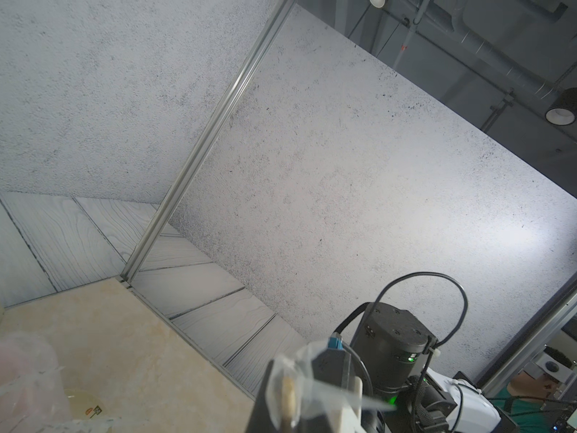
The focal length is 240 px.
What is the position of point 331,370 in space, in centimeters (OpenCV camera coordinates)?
(2.5, 8.5, 13.8)

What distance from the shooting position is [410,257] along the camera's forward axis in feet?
2.186

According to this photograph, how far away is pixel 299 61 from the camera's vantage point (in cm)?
69.0

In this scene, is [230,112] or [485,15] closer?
[230,112]

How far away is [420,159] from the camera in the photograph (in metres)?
0.655

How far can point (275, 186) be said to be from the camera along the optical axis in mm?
714

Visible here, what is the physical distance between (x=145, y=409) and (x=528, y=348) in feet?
2.958

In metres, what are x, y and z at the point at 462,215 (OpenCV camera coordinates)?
(0.450, -0.002, 0.645)

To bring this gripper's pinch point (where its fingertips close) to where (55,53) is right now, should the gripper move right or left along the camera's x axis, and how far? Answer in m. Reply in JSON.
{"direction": "left", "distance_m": 0.312}

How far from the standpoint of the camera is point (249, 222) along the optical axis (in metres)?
0.730

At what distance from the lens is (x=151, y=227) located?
721 millimetres

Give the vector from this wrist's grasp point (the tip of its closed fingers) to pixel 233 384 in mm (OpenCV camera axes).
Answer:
(-155, 400, 576)

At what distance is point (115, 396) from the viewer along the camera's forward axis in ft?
1.478

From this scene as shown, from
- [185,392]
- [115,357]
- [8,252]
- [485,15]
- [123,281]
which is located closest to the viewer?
[8,252]

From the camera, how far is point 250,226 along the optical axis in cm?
73.0

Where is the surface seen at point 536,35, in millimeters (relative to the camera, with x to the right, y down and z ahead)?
(1622, -1112, 1708)

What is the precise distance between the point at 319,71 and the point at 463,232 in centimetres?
55.2

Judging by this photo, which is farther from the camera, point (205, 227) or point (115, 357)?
point (205, 227)

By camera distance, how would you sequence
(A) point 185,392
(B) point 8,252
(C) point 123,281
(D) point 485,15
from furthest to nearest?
(D) point 485,15
(C) point 123,281
(A) point 185,392
(B) point 8,252

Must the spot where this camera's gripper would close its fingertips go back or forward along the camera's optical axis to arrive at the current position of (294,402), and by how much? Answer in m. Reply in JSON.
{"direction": "back", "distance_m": 0.020}

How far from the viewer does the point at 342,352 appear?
147 millimetres

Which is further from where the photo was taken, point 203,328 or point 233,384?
point 203,328

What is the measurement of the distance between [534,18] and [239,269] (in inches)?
96.41

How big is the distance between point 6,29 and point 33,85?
0.062 m

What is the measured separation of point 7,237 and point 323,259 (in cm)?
67.0

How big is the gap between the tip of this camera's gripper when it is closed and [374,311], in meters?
0.154

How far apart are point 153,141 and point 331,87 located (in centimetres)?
47.6
